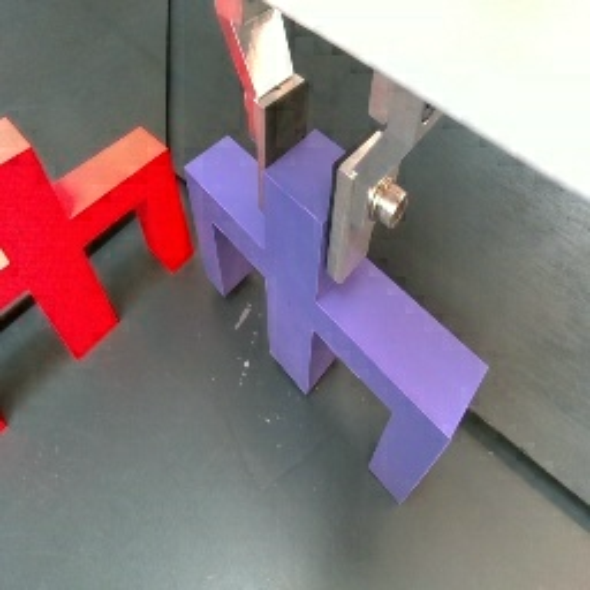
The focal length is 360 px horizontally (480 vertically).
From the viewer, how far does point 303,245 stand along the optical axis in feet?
0.481

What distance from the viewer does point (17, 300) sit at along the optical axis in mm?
244

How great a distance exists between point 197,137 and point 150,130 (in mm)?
40

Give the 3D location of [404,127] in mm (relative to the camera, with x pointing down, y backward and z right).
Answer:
(-37, -104, 34)

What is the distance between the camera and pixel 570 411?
173 millimetres

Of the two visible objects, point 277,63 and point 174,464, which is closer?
point 277,63

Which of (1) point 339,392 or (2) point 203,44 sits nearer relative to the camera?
(1) point 339,392

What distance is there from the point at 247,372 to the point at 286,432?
37mm

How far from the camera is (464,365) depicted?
146mm

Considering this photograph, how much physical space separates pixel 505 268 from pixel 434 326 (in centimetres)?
6.2

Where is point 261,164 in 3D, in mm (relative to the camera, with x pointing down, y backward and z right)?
(-41, -148, -11)

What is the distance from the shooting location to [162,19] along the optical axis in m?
0.302

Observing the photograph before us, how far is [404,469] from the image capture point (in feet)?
0.548

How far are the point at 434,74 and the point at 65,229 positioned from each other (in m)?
0.186

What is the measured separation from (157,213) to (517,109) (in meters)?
0.208

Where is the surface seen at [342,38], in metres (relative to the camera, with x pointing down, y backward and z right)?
(-0.045, -0.083, 0.013)

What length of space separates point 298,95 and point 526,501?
18.2cm

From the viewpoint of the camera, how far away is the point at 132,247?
10.74 inches

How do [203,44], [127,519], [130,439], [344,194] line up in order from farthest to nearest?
1. [203,44]
2. [130,439]
3. [127,519]
4. [344,194]

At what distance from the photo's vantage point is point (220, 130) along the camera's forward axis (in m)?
0.282

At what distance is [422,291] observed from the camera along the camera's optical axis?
20.8cm

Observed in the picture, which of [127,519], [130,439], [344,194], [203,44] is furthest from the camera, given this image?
[203,44]

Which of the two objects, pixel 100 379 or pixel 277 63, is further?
pixel 100 379
